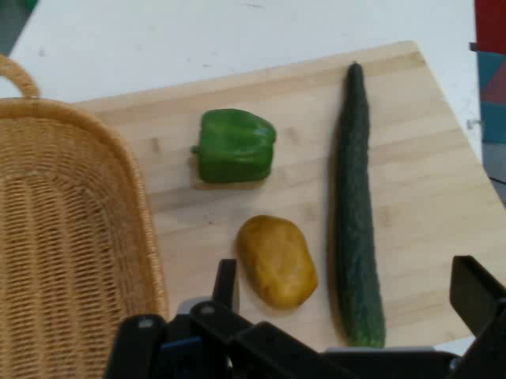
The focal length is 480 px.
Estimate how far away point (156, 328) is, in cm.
11.8
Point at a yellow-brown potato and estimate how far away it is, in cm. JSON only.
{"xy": [277, 261], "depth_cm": 42.6}
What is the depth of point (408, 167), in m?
0.527
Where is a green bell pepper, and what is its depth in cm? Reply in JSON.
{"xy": [235, 147], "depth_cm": 46.4}
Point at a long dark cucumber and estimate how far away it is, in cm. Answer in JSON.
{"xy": [357, 214], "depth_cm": 46.0}
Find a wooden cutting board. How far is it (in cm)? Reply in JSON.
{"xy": [427, 198], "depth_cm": 51.0}
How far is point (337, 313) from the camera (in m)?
0.451
